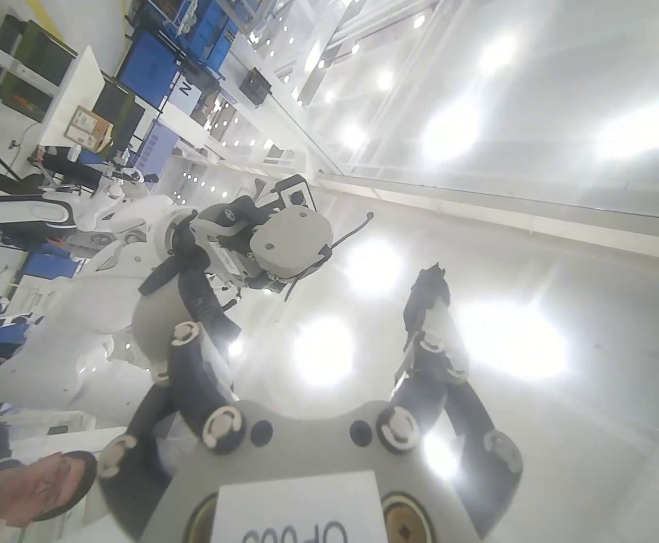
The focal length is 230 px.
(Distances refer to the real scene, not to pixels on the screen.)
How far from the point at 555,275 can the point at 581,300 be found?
429 mm

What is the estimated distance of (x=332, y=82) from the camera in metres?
5.819

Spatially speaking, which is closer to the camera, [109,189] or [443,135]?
[109,189]

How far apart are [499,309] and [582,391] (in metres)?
1.343

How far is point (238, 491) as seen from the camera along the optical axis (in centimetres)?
4.9

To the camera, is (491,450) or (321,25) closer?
(491,450)

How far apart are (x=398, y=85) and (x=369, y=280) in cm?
412.9

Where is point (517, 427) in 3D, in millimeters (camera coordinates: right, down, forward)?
(2932, 2306, 3349)

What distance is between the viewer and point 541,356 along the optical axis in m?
3.390

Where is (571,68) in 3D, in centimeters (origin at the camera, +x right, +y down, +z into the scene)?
(350.7, -276.9, 315.1)

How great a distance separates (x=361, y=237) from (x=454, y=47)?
12.343 ft

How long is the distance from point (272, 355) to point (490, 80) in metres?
6.483

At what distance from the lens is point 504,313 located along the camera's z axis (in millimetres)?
3682

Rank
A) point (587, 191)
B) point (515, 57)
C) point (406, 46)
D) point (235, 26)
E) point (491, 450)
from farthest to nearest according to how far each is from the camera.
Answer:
point (406, 46), point (235, 26), point (515, 57), point (587, 191), point (491, 450)

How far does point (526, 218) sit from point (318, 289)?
3.782m

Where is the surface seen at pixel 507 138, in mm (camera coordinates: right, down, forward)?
(3035, -2094, 3645)

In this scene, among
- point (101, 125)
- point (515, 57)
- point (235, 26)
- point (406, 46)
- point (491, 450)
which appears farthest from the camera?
point (406, 46)

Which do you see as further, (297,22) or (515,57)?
(297,22)

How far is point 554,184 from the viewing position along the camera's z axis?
3327 millimetres

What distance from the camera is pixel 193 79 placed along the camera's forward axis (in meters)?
4.588

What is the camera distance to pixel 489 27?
3.808 metres

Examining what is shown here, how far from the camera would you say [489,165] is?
3827 millimetres

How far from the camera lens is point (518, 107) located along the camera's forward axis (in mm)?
3541
